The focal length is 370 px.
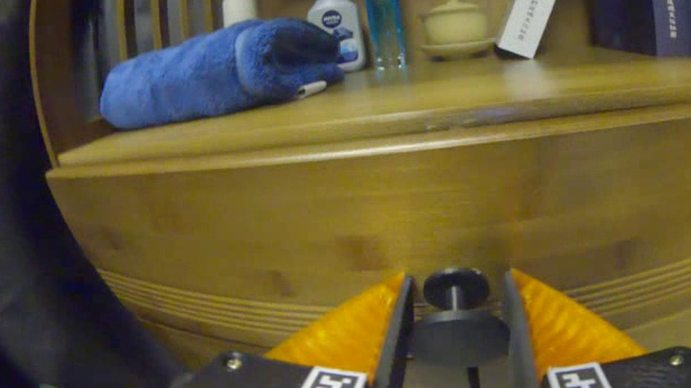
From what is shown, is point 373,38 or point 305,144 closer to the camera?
point 305,144

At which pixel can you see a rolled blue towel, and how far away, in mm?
(216, 71), 202 mm

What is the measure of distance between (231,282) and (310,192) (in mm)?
77

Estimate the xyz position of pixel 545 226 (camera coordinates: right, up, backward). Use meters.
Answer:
(0.074, -0.016, -0.123)

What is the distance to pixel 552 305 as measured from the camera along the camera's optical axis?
10.4 centimetres

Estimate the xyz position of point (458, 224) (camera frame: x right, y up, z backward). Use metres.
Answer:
(0.041, -0.014, -0.132)

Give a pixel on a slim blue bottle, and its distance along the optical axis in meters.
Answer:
(382,15), 0.350 meters

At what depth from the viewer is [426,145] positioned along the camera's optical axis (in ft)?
0.405

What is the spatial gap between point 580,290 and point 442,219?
0.074 m

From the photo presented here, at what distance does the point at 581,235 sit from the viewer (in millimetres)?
121

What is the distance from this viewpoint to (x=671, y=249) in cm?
11.2

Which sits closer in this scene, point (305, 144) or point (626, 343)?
point (626, 343)

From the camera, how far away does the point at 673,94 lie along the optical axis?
0.318ft

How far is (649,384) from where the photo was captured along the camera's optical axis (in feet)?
0.158

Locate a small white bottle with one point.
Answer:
(336, 25)

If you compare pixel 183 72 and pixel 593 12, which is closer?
pixel 183 72

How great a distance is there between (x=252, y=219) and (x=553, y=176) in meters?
0.122

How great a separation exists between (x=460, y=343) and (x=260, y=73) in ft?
0.617

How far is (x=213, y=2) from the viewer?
376 mm

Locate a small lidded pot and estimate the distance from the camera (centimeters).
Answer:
(455, 25), 31.3 centimeters

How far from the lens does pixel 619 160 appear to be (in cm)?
10.5
